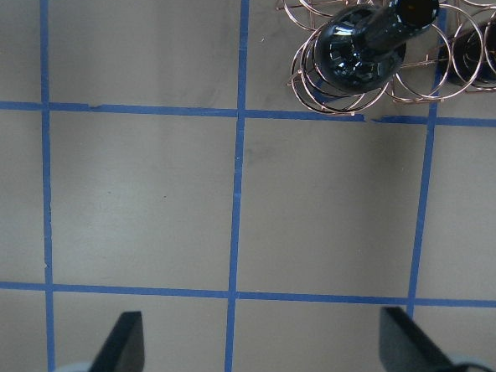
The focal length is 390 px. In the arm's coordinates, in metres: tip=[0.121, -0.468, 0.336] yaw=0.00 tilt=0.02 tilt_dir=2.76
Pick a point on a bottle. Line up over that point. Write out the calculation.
Bottle: pixel (359, 47)
Where the gripper would land: (244, 197)
Error right in the image ≈ 0.085 m
Error up in the image ≈ 0.142 m
Image right, in the arm's axes = (cos(yaw), sin(yaw)) = (cos(0.00), sin(0.00)) = (1.000, 0.000)
Image up, in the arm's axes = (-sin(yaw), cos(yaw)) = (0.000, 1.000)
Move = error right · image right + error up · image up = 0.085 · (1.000, 0.000) + 0.142 · (0.000, 1.000) = (0.085, 0.142) m
Goal = tip + move = (0.121, -0.468) + (0.085, 0.142) = (0.206, -0.326) m
Length of the move = √(0.085² + 0.142²) = 0.165 m
Lined up before moving (within 0.02 m)? 0.165 ≥ 0.02, so no
